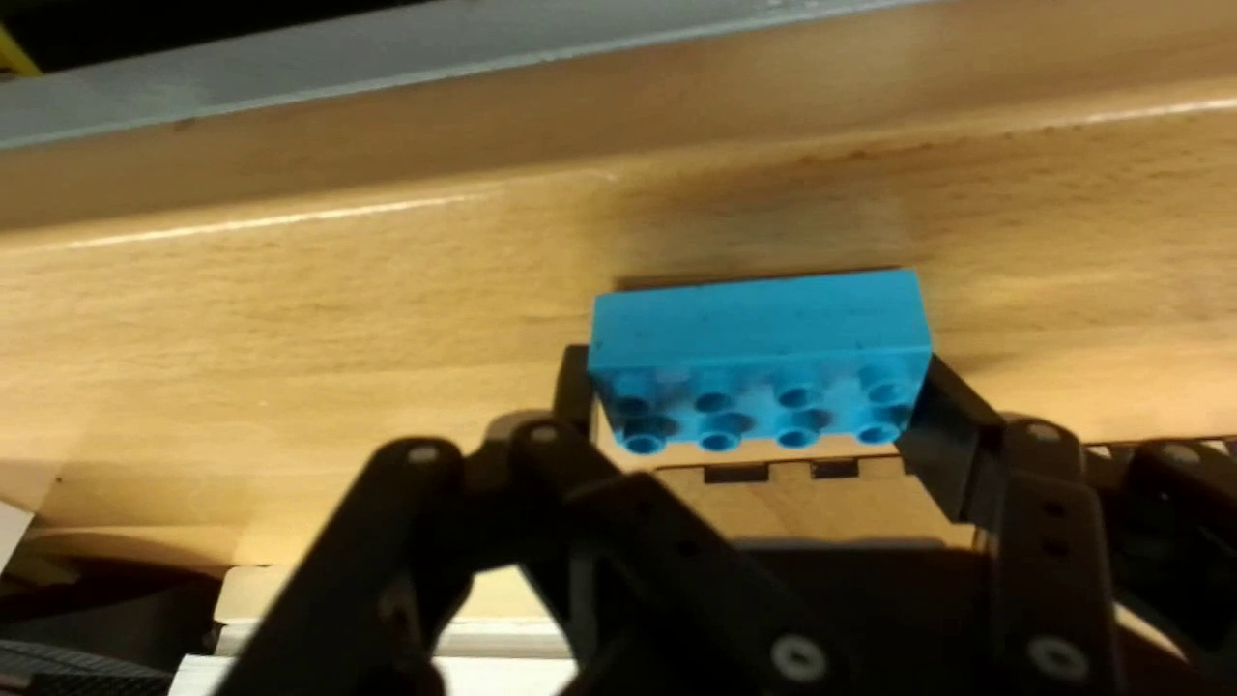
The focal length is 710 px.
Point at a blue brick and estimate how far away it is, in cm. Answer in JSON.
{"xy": [784, 361], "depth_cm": 13.9}
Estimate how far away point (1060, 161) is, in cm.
13.0
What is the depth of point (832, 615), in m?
0.083
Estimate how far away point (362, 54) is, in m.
0.184
